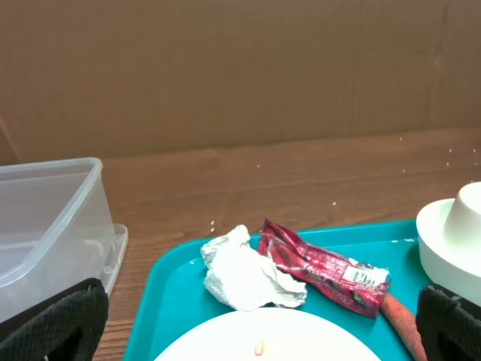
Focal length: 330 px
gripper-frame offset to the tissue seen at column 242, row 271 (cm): left: 1.9, down: 12.5, forward: 15.3
